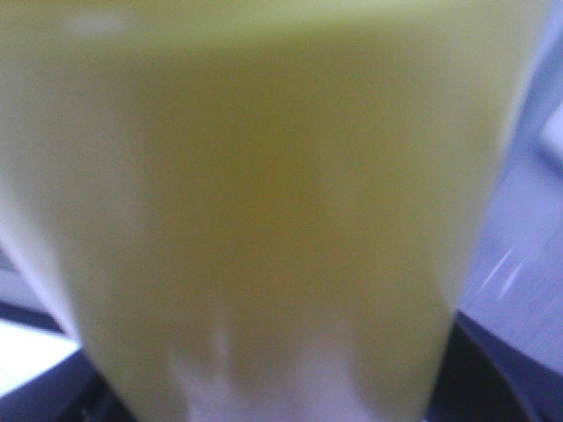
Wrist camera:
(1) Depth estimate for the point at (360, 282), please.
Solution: 2 inches
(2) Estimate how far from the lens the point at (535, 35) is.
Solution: 8 inches
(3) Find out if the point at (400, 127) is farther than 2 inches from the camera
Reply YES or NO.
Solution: YES
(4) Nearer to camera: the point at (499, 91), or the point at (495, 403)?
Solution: the point at (495, 403)
